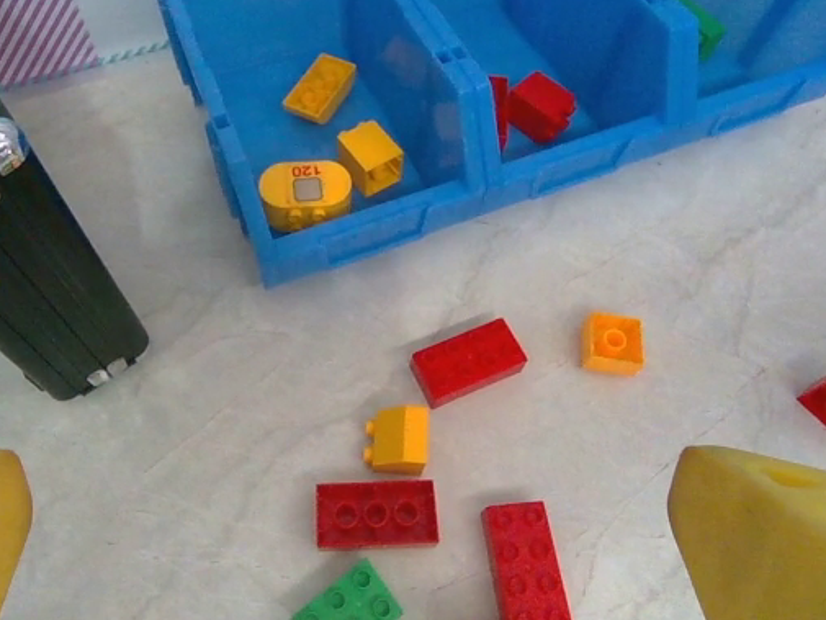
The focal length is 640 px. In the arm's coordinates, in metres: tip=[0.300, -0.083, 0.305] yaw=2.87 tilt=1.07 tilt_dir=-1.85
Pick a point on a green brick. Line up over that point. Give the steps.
Green brick: pixel (357, 604)
Going straight down, the gripper lands: below the picture
Offset right in the picture ≈ 0.004 m
Offset up in the picture ≈ 0.011 m
Picture right, in the arm's axes = (cos(yaw), sin(yaw)) = (cos(2.87), sin(2.87)) = (-0.963, 0.268)
Picture up, in the arm's axes = (-sin(yaw), cos(yaw)) = (-0.268, -0.963)
Move = offset right × picture right + offset up × picture up = 0.004 × (-0.963, 0.268) + 0.011 × (-0.268, -0.963) = (-0.007, -0.010) m
New position = tip + move = (0.300, -0.083) + (-0.007, -0.010) = (0.293, -0.093) m
Distance to move = √((-0.007)² + (-0.010)²) = 0.012 m
Already lined up (within 0.02 m)? 0.012 < 0.02, so yes
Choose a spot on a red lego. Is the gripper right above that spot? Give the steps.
Red lego: pixel (390, 511)
Going straight down, the gripper lands: below the picture
Offset right in the picture ≈ 0.023 m
Offset up in the picture ≈ 0.055 m
Picture right, in the arm's axes = (cos(yaw), sin(yaw)) = (cos(2.87), sin(2.87)) = (-0.963, 0.268)
Picture up, in the arm's axes = (-sin(yaw), cos(yaw)) = (-0.268, -0.963)
Move = offset right × picture right + offset up × picture up = 0.023 × (-0.963, 0.268) + 0.055 × (-0.268, -0.963) = (-0.037, -0.047) m
New position = tip + move = (0.300, -0.083) + (-0.037, -0.047) = (0.263, -0.130) m
Distance to move = √((-0.037)² + (-0.047)²) = 0.060 m
Lined up (within 0.02 m)? 0.060 ≥ 0.02, so no
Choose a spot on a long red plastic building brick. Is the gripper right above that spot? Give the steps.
Long red plastic building brick: pixel (470, 362)
Going straight down, the gripper lands: below the picture
Offset right in the picture ≈ 0.076 m
Offset up in the picture ≈ 0.138 m
Picture right, in the arm's axes = (cos(yaw), sin(yaw)) = (cos(2.87), sin(2.87)) = (-0.963, 0.268)
Picture up, in the arm's axes = (-sin(yaw), cos(yaw)) = (-0.268, -0.963)
Move = offset right × picture right + offset up × picture up = 0.076 × (-0.963, 0.268) + 0.138 × (-0.268, -0.963) = (-0.110, -0.113) m
New position = tip + move = (0.300, -0.083) + (-0.110, -0.113) = (0.190, -0.196) m
Distance to move = √((-0.110)² + (-0.113)²) = 0.158 m
Lined up (within 0.02 m)? 0.158 ≥ 0.02, so no
